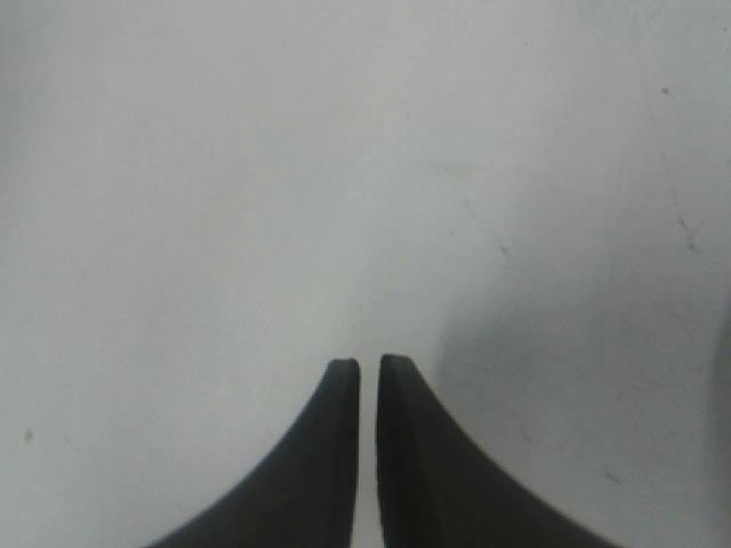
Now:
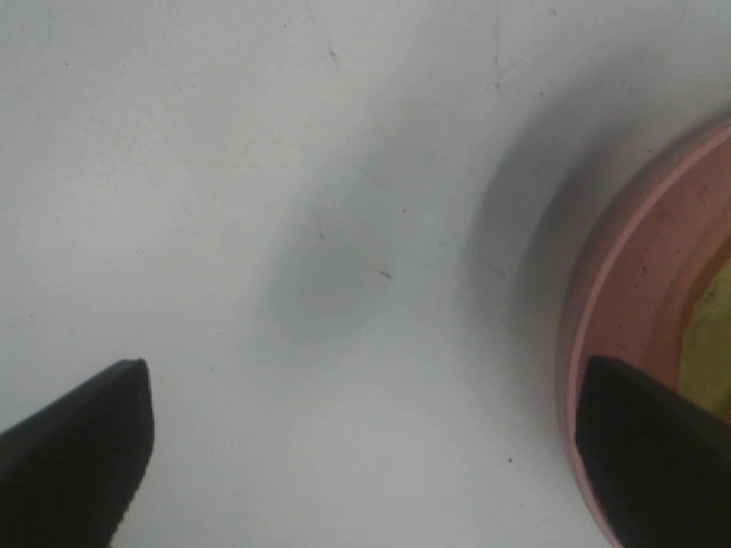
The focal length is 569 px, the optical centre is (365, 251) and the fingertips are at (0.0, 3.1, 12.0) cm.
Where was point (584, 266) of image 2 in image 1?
out of view
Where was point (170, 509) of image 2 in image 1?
out of view
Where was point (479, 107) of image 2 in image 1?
[677, 273]
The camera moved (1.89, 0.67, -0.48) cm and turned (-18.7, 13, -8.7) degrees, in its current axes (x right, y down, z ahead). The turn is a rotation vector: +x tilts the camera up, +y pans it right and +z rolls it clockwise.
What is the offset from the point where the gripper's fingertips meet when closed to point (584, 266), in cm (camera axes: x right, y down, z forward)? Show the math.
Match in image 1: out of view, so can't triangulate
Depth ≈ 21.9 cm
Right of the camera = (x - centre x) × depth / focal length = (584 - 365) × 21.9 / 569 = 8.4 cm
Down from the camera = (y - centre y) × depth / focal length = (266 - 251) × 21.9 / 569 = 0.6 cm
From the fingertips = (right, down, depth) - fingertips = (8.4, 0.6, 21.9) - (0.0, 3.1, 12.0) = (8.4, -2.5, 9.9) cm
If I closed now, would that point be between the fingertips? no
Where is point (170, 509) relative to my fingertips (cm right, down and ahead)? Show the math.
Match in image 1: out of view, so can't triangulate
Depth ≈ 22.9 cm
Right of the camera ≈ -7.7 cm
Down from the camera ≈ 10.3 cm
From the fingertips = (right, down, depth) - fingertips = (-7.7, 10.3, 22.9) - (0.0, 3.1, 12.0) = (-7.7, 7.2, 10.9) cm
If I closed now, would that point be between the fingertips? no
